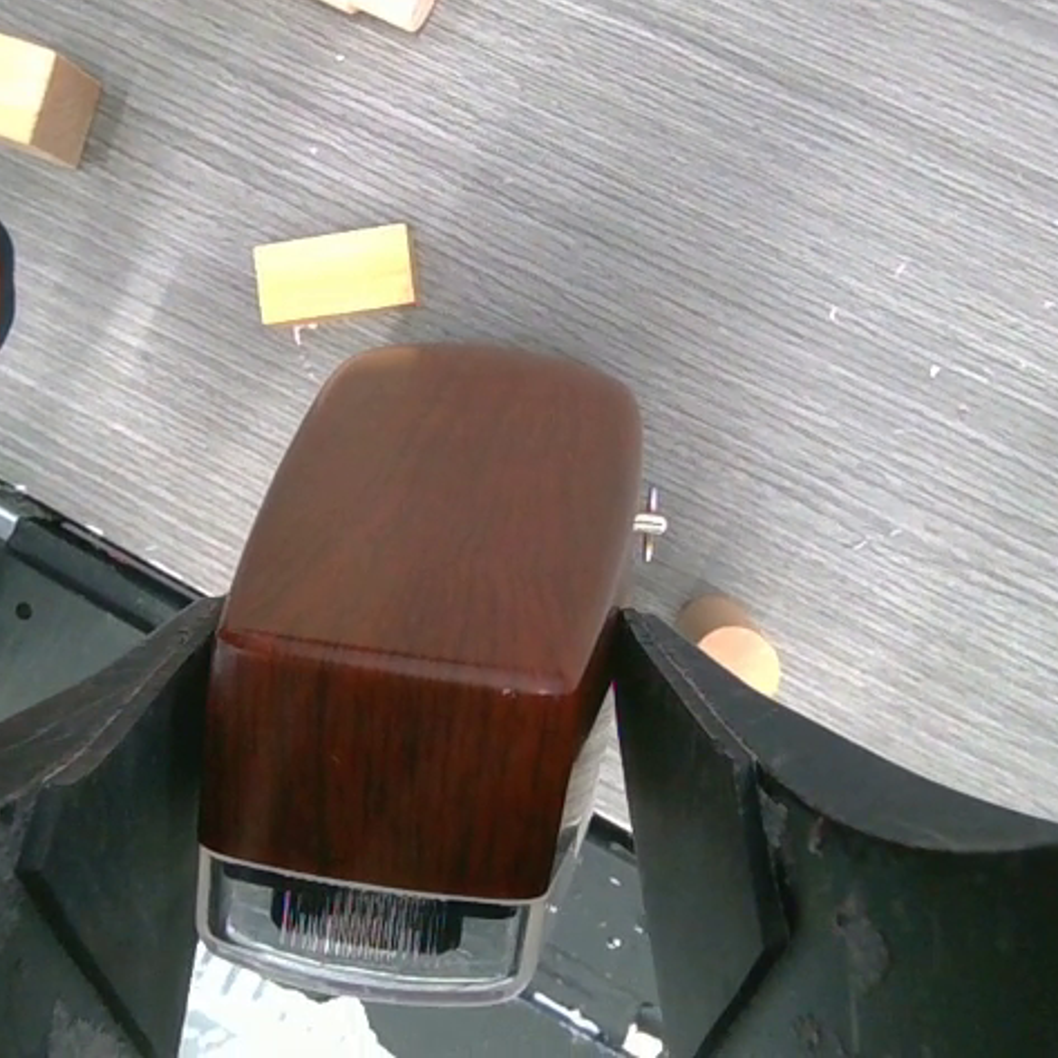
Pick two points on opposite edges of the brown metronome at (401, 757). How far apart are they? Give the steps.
Actual span ≈ 10.3 cm
Endpoints: (368, 996), (459, 345)
Span in the image = √((459 - 368)² + (996 - 345)²) = 657 px
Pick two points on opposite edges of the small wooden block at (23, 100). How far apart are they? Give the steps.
Actual span ≈ 2.9 cm
Endpoints: (10, 139), (41, 48)
Span in the image = √((41 - 10)² + (139 - 48)²) = 96 px
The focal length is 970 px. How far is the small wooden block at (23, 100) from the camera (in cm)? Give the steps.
Distance from the camera = focal length × actual span / span in the image = 970 × 2.9 / 96 = 29.3 cm
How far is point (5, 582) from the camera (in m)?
0.334
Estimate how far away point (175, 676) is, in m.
0.115
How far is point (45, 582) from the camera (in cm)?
33.2
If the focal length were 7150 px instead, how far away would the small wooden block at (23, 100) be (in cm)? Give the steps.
Distance from the camera = focal length × actual span / span in the image = 7150 × 2.9 / 96 = 216.0 cm
